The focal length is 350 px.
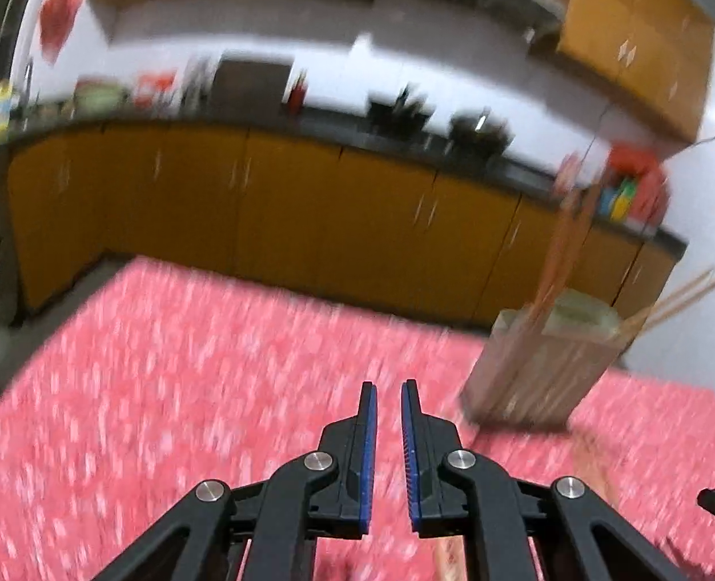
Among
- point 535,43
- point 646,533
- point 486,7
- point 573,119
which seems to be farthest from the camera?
point 573,119

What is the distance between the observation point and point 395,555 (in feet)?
0.658

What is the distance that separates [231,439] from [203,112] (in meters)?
1.481

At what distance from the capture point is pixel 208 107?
58.52 inches

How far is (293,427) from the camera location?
0.952 ft

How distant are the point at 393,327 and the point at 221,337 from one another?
216mm

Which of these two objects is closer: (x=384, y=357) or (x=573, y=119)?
(x=384, y=357)

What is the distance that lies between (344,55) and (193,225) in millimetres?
1136

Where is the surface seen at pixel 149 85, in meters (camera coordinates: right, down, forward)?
(-1.181, -1.134, 1.458)

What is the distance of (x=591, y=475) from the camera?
0.282 m

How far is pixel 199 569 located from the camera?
42 mm

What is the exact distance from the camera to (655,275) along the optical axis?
1454mm

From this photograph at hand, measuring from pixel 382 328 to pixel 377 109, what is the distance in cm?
126.4

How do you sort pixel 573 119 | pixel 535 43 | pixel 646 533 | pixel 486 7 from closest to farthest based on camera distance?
pixel 646 533
pixel 486 7
pixel 535 43
pixel 573 119

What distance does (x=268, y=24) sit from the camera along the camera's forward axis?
1452 mm

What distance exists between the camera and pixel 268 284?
1562mm

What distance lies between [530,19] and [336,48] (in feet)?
3.273

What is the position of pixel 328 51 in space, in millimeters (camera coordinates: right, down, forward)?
(-181, -1247, 1536)

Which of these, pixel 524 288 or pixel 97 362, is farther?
pixel 524 288

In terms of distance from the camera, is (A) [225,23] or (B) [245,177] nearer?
(B) [245,177]

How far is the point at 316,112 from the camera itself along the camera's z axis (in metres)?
1.680

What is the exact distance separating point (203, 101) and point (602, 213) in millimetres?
2232

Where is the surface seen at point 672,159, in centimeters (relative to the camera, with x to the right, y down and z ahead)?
(197.7, -87.7, 145.2)
